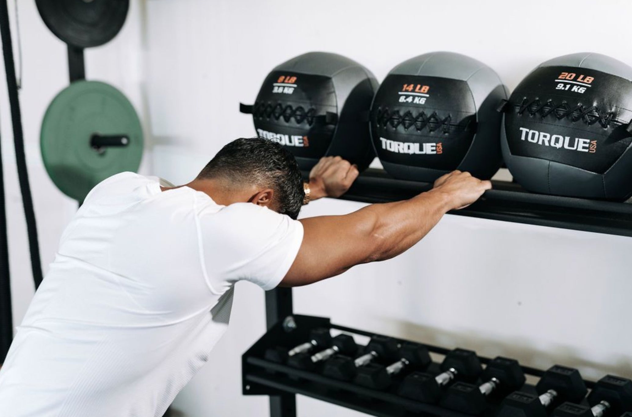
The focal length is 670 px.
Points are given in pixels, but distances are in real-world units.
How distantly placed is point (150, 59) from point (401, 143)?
1.72 meters

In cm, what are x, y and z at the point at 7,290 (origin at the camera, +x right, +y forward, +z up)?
(-96, 210, -25)

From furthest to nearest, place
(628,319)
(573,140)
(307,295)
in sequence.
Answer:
(307,295)
(628,319)
(573,140)

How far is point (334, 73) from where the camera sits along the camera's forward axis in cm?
169

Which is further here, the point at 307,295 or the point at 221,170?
the point at 307,295

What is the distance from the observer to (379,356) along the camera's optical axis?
195 centimetres

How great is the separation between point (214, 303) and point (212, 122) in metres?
1.43

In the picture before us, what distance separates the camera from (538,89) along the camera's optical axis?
53.7 inches

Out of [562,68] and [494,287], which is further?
[494,287]

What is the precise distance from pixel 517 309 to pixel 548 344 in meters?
0.13

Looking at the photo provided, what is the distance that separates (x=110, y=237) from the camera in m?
1.31

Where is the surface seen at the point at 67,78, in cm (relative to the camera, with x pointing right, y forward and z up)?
(-107, 289, 56)

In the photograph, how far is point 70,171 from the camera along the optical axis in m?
2.48

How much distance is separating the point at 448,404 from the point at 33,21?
2243 millimetres

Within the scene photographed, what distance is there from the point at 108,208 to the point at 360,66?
772 millimetres

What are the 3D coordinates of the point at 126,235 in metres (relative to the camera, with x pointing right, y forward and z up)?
(-0.36, 1.29, -0.05)

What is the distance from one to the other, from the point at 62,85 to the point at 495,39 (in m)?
1.86

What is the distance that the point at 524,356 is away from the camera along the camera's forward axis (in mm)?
2062

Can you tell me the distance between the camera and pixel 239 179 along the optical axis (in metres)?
1.40

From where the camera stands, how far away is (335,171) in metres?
1.69

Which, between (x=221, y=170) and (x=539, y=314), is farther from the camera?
(x=539, y=314)

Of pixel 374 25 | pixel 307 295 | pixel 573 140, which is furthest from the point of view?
pixel 307 295

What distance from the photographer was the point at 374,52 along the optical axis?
2186 mm
